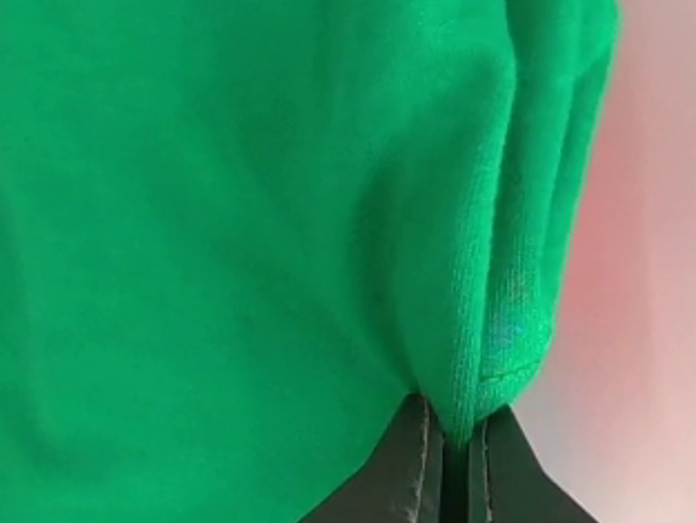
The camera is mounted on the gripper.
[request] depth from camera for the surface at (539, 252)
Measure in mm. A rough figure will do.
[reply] 135 mm.
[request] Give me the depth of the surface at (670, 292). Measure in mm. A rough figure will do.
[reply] 301 mm.
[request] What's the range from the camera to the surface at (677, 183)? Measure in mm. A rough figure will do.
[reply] 285 mm.
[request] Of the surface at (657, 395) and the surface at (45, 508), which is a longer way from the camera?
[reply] The surface at (657, 395).
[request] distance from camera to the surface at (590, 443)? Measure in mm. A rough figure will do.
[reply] 367 mm.
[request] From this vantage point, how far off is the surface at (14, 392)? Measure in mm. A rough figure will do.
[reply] 246 mm.
